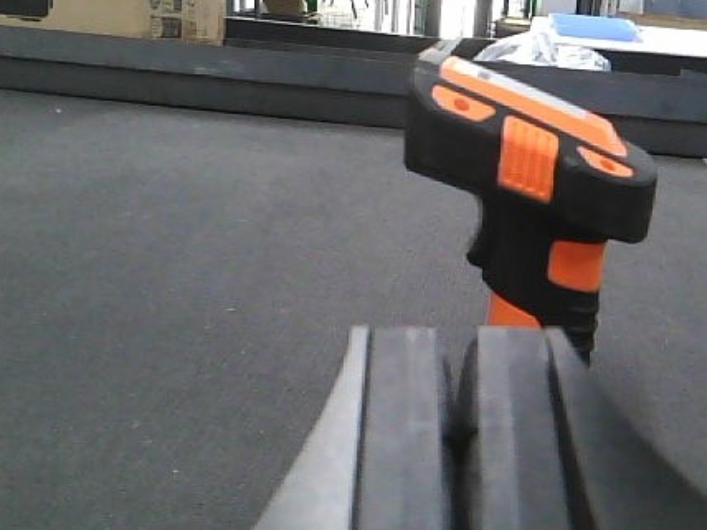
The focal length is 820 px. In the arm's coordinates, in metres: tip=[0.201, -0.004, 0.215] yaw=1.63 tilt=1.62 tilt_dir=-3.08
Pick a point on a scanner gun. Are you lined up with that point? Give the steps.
Scanner gun: pixel (531, 169)
Where the gripper would land, going straight down: (459, 372)
Gap right in the image ≈ 0.030 m
Gap up in the image ≈ 0.178 m
Image right, in the arm's axes = (cos(yaw), sin(yaw)) = (cos(1.63), sin(1.63)) = (-0.059, 0.998)
Image up, in the arm's axes = (-sin(yaw), cos(yaw)) = (-0.998, -0.059)
Move = gap right · image right + gap up · image up = 0.030 · (-0.059, 0.998) + 0.178 · (-0.998, -0.059) = (-0.179, 0.019) m
Target = tip + move = (0.201, -0.004) + (-0.179, 0.019) = (0.022, 0.015) m
Distance to move = √((-0.179)² + 0.019²) = 0.180 m
Lined up (within 0.02 m)? 0.180 ≥ 0.02, so no
